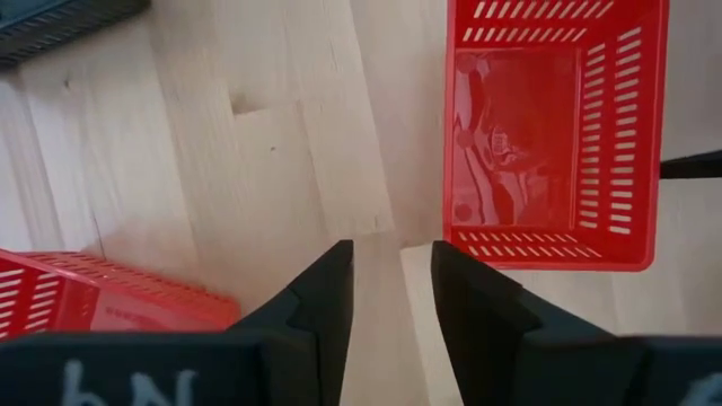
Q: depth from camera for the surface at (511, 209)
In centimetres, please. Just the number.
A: 25.8
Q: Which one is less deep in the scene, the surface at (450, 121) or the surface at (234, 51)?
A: surface at (450, 121)
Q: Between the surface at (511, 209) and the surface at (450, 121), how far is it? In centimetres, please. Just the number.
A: 9.2
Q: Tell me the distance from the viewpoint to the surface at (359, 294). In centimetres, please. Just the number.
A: 26.3
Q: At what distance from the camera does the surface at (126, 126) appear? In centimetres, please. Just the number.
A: 25.6
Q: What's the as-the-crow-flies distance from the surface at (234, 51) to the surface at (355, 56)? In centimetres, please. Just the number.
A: 8.4
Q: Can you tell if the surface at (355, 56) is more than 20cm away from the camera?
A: yep
